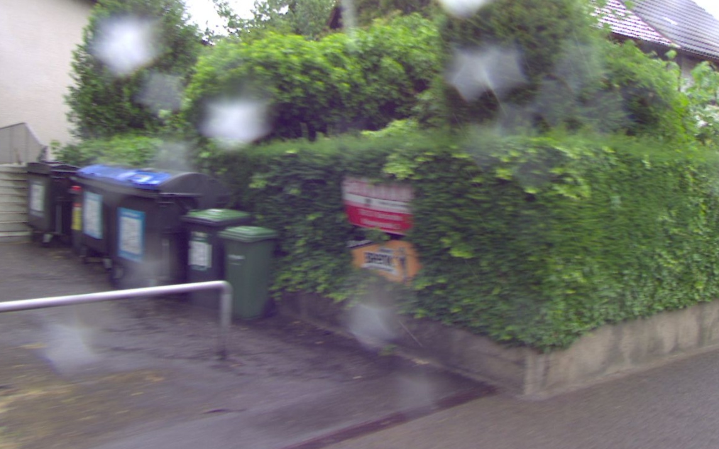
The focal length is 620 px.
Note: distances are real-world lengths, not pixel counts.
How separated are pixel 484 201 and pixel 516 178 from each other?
0.32 meters

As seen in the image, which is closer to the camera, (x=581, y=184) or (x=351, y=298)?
(x=581, y=184)

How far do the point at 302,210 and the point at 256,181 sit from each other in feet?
2.65

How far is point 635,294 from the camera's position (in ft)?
18.7

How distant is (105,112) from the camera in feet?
36.9

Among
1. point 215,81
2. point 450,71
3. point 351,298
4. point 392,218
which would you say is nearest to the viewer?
point 450,71

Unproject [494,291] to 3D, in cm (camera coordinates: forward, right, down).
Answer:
(495, 103, 49)

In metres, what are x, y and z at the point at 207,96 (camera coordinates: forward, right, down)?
(8.31, -2.08, -1.68)

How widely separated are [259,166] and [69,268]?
330 centimetres

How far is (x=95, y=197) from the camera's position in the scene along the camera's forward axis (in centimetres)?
827

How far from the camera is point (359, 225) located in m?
6.09

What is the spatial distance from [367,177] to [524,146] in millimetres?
1604

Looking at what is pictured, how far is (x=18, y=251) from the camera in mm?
9151

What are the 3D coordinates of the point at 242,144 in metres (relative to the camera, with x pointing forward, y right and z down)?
(7.39, -1.42, -0.92)

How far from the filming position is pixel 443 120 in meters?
5.91

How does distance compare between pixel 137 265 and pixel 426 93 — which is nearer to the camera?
pixel 426 93

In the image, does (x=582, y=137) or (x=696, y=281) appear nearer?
(x=582, y=137)

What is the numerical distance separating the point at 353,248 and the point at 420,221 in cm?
108

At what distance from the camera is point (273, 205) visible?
6953 millimetres

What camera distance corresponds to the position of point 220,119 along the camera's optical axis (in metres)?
8.09

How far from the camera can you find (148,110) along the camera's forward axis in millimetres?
11720

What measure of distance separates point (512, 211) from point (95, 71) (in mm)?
9502

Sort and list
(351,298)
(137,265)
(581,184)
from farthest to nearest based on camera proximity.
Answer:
(137,265) > (351,298) > (581,184)
